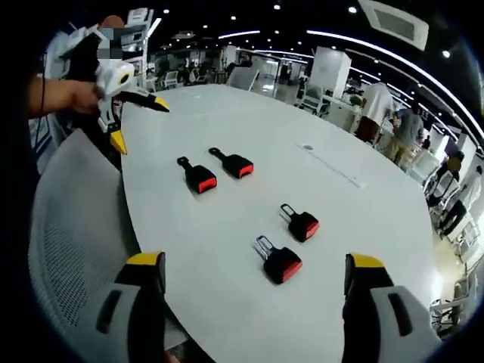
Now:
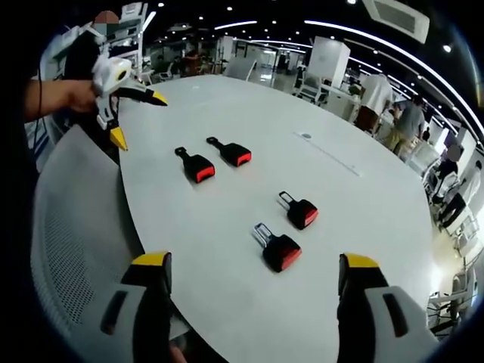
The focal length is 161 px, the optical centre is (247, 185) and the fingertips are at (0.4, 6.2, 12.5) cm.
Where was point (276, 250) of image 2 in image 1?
[277, 263]
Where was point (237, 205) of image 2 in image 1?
[238, 217]
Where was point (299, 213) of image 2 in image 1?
[301, 226]
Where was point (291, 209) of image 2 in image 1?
[292, 222]
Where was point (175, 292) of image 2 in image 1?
[174, 299]
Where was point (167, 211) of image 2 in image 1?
[168, 220]
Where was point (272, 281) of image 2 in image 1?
[273, 293]
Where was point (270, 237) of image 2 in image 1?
[271, 250]
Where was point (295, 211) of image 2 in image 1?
[296, 223]
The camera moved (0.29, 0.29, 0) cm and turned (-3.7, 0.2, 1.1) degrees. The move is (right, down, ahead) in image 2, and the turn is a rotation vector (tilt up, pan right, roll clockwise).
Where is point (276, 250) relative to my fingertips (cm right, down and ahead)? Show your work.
Same point in image 1: (277, 263)
Lens distortion: small
Corrected for the turn = (277, 263) rotated by (3.7, -0.2, -1.1) degrees = (277, 250)
Parallax in x = 277 - 276 = 1 px, too small to triangulate
Depth ≈ 22.0 cm
Right of the camera ≈ 4.2 cm
Down from the camera ≈ 9.6 cm
From the fingertips = (right, down, depth) - fingertips = (4.2, 9.6, 22.0) - (0.4, 6.2, 12.5) = (3.8, 3.4, 9.5) cm
Would closing now pinch that exact spot? no
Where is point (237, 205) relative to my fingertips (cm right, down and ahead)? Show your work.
Same point in image 1: (238, 217)
Lens distortion: small
Corrected for the turn = (238, 217) rotated by (3.7, -0.2, -1.1) degrees = (238, 206)
Parallax in x = 238 - 237 = 1 px, too small to triangulate
Depth ≈ 30.5 cm
Right of the camera = (x - centre x) · depth / focal length = (237 - 247) · 30.5 / 161 = -1.9 cm
Down from the camera = (y - centre y) · depth / focal length = (205 - 185) · 30.5 / 161 = 3.8 cm
From the fingertips = (right, down, depth) - fingertips = (-1.9, 3.8, 30.5) - (0.4, 6.2, 12.5) = (-2.3, -2.4, 18.0) cm
Would closing now pinch that exact spot? no
